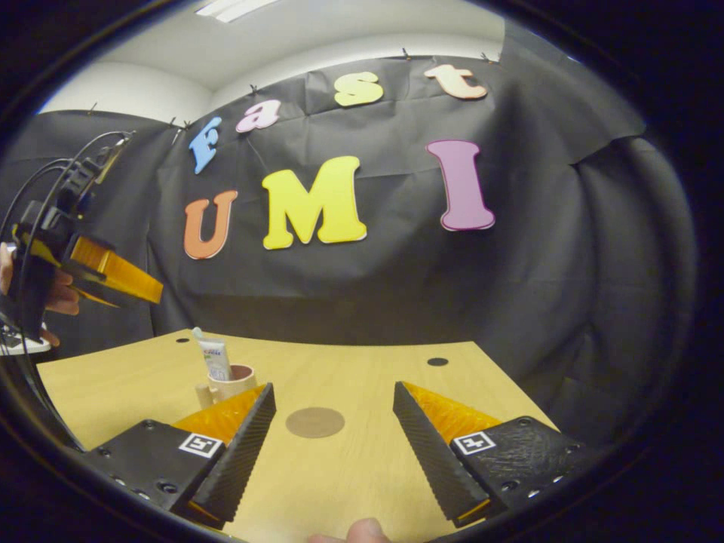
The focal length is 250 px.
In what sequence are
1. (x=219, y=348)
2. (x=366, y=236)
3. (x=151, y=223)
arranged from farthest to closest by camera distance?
(x=151, y=223)
(x=366, y=236)
(x=219, y=348)

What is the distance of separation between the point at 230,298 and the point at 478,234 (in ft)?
2.75

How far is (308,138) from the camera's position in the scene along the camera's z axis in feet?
2.53

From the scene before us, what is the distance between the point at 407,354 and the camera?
583 millimetres

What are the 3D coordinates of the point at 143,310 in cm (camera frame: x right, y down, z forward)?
(-114.3, 22.5, 87.9)

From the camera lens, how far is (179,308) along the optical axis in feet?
2.88

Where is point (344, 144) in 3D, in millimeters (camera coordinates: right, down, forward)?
(-47, -494, 727)

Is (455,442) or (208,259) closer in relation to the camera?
(455,442)

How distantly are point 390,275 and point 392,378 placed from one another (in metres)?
0.31

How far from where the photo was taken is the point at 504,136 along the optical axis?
0.56 meters

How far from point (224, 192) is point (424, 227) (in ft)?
2.70

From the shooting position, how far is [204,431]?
6.8 cm

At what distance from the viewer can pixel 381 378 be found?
0.46 m

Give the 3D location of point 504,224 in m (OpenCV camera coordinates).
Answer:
(0.391, -0.147, 0.571)

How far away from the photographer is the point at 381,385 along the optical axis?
421 millimetres

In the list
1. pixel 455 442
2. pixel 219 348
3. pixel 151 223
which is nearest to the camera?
pixel 455 442

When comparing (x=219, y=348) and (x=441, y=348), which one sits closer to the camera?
(x=219, y=348)

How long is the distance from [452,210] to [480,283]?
0.23 metres

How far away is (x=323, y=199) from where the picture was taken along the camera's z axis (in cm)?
72.2

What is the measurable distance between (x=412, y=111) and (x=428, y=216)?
1.552 feet

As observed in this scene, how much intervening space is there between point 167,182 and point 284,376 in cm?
139.7

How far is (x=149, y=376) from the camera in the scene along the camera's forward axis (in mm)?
353

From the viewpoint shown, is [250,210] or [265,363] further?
[250,210]
